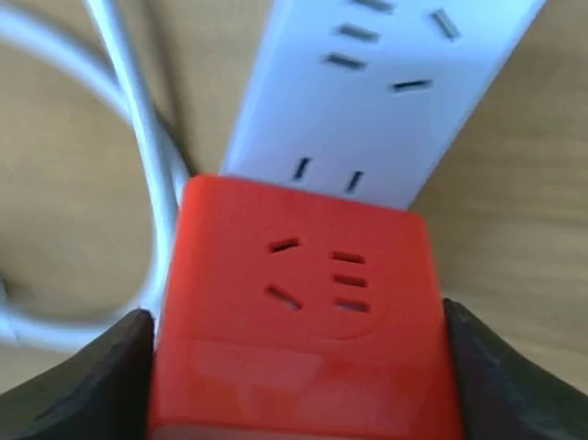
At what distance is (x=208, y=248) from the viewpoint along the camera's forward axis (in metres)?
0.12

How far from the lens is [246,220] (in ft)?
0.41

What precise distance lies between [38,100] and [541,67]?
0.515ft

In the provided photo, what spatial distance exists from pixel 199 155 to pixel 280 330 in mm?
96

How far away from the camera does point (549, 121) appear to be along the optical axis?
0.15 metres

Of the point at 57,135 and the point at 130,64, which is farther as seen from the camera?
the point at 57,135

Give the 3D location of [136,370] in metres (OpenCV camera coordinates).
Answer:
(-0.030, 0.028, 0.114)

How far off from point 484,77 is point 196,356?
3.09 inches

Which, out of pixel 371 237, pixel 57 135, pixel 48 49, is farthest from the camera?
pixel 57 135

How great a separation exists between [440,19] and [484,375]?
0.218 ft

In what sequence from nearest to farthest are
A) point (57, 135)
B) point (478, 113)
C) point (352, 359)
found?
point (352, 359), point (478, 113), point (57, 135)

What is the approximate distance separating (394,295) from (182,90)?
0.10 metres

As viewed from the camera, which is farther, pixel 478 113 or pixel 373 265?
pixel 478 113

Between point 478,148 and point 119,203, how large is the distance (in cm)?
12.5

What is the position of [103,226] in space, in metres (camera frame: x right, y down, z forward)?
(-0.070, 0.003, 0.225)

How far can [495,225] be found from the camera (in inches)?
6.66

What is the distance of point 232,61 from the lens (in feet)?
0.57

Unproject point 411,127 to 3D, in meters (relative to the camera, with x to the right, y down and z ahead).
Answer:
(0.025, -0.020, 0.129)

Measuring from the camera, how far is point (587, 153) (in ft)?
0.49

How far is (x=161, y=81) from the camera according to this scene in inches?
7.27

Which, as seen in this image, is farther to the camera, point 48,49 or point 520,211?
point 48,49

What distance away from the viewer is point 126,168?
0.680 ft

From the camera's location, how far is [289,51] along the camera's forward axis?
120 millimetres
